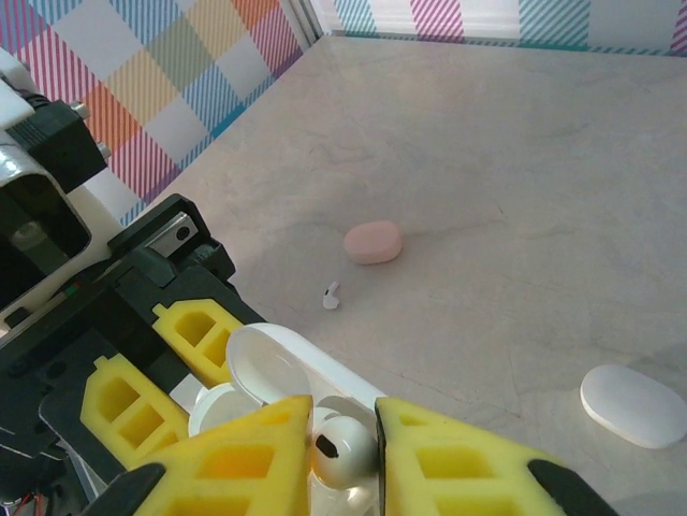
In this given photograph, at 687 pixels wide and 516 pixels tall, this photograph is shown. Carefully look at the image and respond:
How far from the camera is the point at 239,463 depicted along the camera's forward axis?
0.234 feet

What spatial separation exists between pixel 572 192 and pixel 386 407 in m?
0.399

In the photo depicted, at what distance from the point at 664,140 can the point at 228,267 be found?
43.2 centimetres

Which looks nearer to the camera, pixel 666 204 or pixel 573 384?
pixel 573 384

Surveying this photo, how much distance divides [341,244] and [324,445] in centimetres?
40.0

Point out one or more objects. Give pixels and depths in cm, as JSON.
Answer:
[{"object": "pink case", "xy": [374, 242], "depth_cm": 43.2}, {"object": "closed white case", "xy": [633, 403], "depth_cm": 26.9}, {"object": "loose white earbud", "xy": [332, 296], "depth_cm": 43.1}]

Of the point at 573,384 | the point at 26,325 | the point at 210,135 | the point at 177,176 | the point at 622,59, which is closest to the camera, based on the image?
the point at 26,325

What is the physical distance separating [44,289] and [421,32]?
695 mm

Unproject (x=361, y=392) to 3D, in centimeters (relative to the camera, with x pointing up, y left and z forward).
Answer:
(-3.1, -0.5, 9.9)

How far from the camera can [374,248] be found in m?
0.428

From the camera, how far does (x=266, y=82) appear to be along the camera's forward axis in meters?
0.831

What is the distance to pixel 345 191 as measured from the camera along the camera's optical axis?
0.528 m

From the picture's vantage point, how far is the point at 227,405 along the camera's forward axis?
11.7 centimetres

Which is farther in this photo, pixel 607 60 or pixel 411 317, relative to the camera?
pixel 607 60

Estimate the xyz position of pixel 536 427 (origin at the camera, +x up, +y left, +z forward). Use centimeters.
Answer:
(-12.2, -14.4, 30.5)

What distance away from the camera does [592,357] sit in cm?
31.7

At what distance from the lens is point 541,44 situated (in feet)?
1.837

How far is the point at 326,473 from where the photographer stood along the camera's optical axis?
0.084 metres
